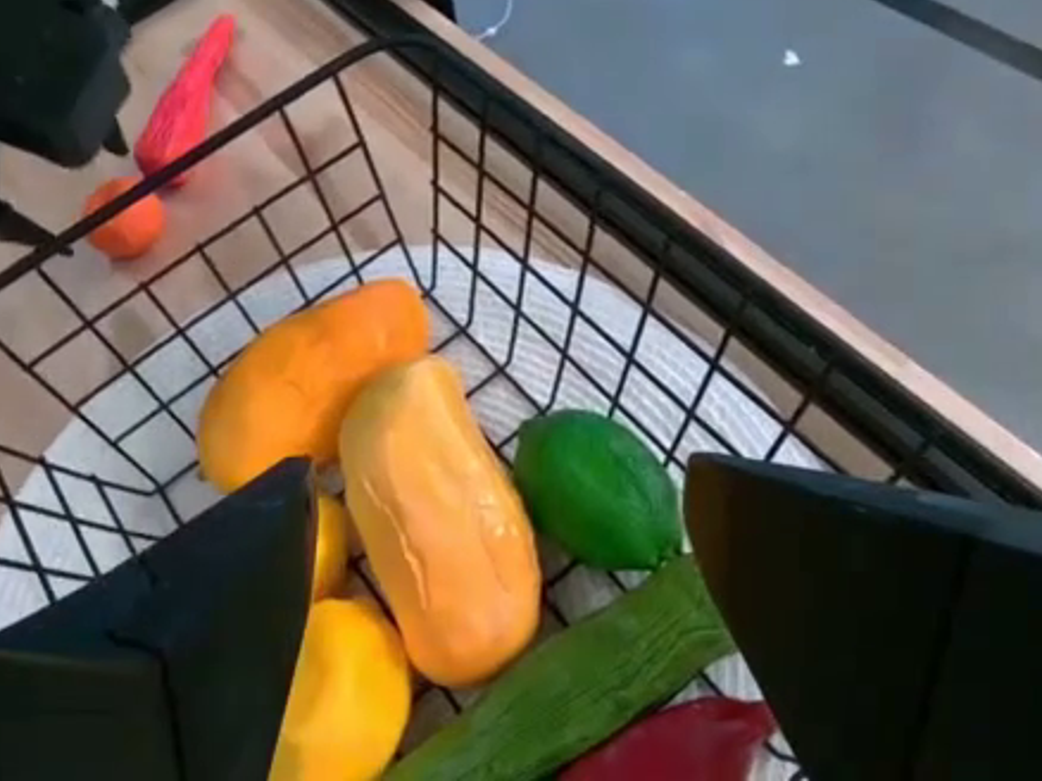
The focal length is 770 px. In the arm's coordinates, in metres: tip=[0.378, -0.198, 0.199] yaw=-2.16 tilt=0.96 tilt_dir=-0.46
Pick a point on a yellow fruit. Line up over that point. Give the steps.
Yellow fruit: at (348, 705)
Where the gripper would land: (563, 698)
Error right in the image ≈ -0.067 m
Error up in the image ≈ -0.002 m
Image right, in the arm's axes = (cos(yaw), sin(yaw)) = (cos(-2.16), sin(-2.16)) = (-0.556, -0.831)
Image up, in the arm's axes = (-sin(yaw), cos(yaw)) = (0.831, -0.556)
Move = error right × image right + error up × image up = -0.067 × (-0.556, -0.831) + (-0.002) × (0.831, -0.556) = (0.036, 0.057) m
New position = tip + move = (0.378, -0.198) + (0.036, 0.057) = (0.414, -0.141) m
Distance to move = √(0.036² + 0.057²) = 0.067 m
Lined up before moving (within 0.02 m)? 0.067 ≥ 0.02, so no
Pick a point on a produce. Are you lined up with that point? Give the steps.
Produce: at (595, 484)
Where the gripper would land: (563, 698)
Error right in the image ≈ 0.019 m
Error up in the image ≈ 0.068 m
Image right, in the arm's axes = (cos(yaw), sin(yaw)) = (cos(-2.16), sin(-2.16)) = (-0.556, -0.831)
Image up, in the arm's axes = (-sin(yaw), cos(yaw)) = (0.831, -0.556)
Move = error right × image right + error up × image up = 0.019 × (-0.556, -0.831) + 0.068 × (0.831, -0.556) = (0.046, -0.054) m
New position = tip + move = (0.378, -0.198) + (0.046, -0.054) = (0.424, -0.252) m
Distance to move = √(0.046² + (-0.054)²) = 0.071 m
Lined up (within 0.02 m)? 0.071 ≥ 0.02, so no
